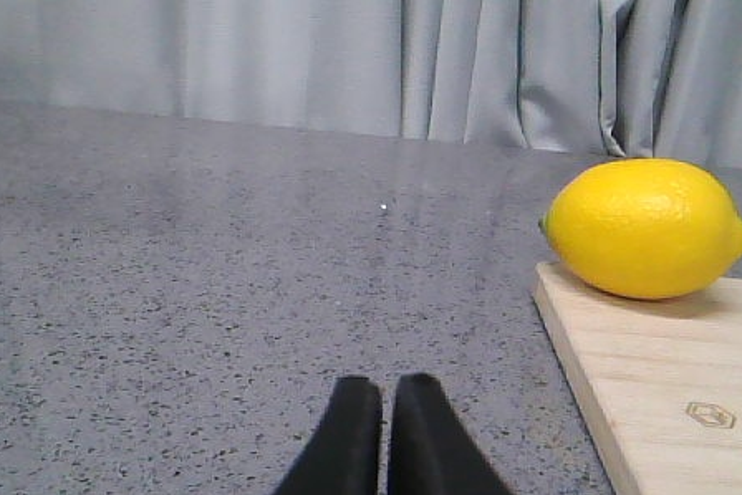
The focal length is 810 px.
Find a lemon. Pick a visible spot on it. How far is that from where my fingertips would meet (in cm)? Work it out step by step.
Where the fingertips would meet: at (385, 435), depth ≈ 11.6 cm
Lemon: at (646, 229), depth ≈ 36.1 cm
Ahead = object depth - fingertip depth = 36.1 - 11.6 = 24.5 cm
Right of the fingertips ≈ 11.4 cm
Down from the fingertips ≈ -2.2 cm
Straight-line distance = √(ahead² + right² + down²) = √(24.5² + 11.4² + (-2.2)²) = 27.1 cm
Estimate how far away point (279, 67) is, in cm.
72.4
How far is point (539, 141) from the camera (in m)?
0.75
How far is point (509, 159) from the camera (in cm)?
70.0
